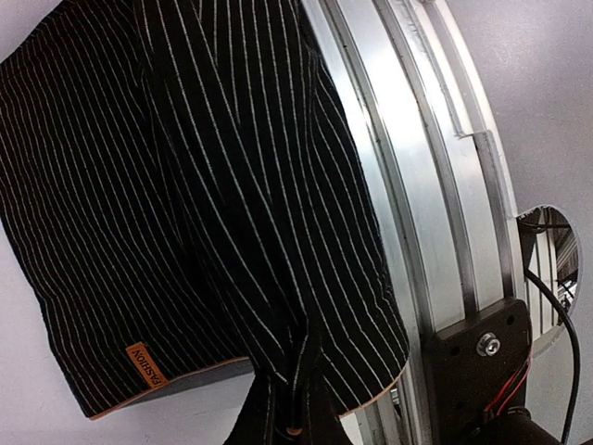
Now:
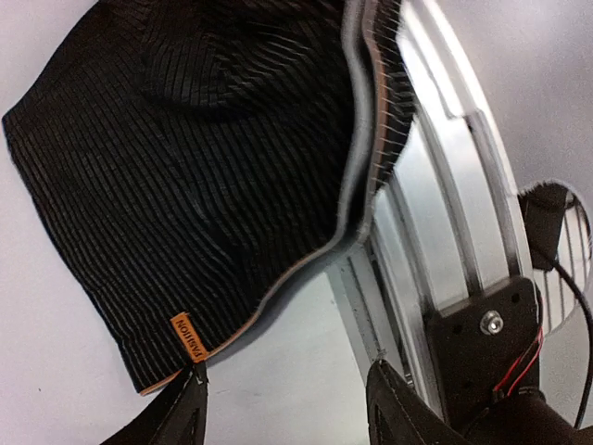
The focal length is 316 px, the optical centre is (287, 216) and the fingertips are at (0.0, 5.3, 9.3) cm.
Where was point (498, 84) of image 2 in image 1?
[505, 105]
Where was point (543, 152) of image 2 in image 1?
[543, 176]
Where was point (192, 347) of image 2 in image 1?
[149, 375]
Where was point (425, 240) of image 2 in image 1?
[427, 257]
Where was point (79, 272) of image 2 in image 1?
[33, 275]
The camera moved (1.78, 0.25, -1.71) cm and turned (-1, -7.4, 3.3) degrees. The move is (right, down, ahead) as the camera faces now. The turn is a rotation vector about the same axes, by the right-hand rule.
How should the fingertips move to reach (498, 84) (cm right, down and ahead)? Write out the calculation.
In image 1: (505, 105)
Lens distortion: too large to triangulate
Depth by eye ≈ 14.3 cm
Right of the camera ≈ 12.1 cm
Down from the camera ≈ -7.6 cm
From the fingertips = (right, down, depth) − fingertips = (12.1, -7.6, 14.3) − (0.0, 5.3, 9.3) = (12.1, -12.9, 5.0) cm
Would closing now pinch that exact spot? no
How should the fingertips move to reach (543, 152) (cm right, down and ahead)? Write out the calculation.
In image 1: (543, 176)
Lens distortion: too large to triangulate
Depth by eye ≈ 14.4 cm
Right of the camera ≈ 15.4 cm
Down from the camera ≈ -3.9 cm
From the fingertips = (right, down, depth) − fingertips = (15.4, -3.9, 14.4) − (0.0, 5.3, 9.3) = (15.4, -9.2, 5.1) cm
Would closing now pinch that exact spot? no
